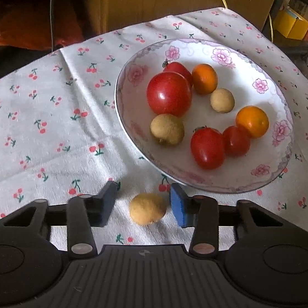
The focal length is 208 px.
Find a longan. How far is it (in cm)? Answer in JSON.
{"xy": [147, 208], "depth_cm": 14.1}
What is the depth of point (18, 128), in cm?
18.6
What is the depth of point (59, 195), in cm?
16.0
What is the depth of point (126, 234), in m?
0.150
